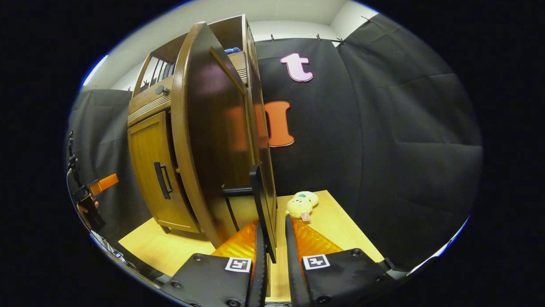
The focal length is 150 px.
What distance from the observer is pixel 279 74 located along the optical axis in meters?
0.74

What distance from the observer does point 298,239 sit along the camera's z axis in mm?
89

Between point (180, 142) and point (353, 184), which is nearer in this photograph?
point (180, 142)

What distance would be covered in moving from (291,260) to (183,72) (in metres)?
0.18

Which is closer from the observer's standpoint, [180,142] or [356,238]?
[180,142]

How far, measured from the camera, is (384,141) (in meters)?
0.60

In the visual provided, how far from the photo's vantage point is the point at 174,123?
9.6 centimetres

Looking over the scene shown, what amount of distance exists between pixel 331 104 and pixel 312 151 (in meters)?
0.33

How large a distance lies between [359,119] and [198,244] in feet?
3.58

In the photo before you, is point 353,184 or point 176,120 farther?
point 353,184

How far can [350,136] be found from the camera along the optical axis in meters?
0.72

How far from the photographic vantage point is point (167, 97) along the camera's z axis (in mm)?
294

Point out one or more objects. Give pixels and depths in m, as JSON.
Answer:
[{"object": "small plush toy", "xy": [301, 205], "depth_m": 0.579}]

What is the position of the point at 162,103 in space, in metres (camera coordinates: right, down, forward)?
(-0.321, -0.172, 0.295)

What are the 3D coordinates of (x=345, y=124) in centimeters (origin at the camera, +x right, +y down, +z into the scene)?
(41.3, -18.6, 71.1)

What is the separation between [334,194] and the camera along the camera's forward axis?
0.80m

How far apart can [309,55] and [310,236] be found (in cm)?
101.0

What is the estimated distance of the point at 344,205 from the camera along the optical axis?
79.0cm
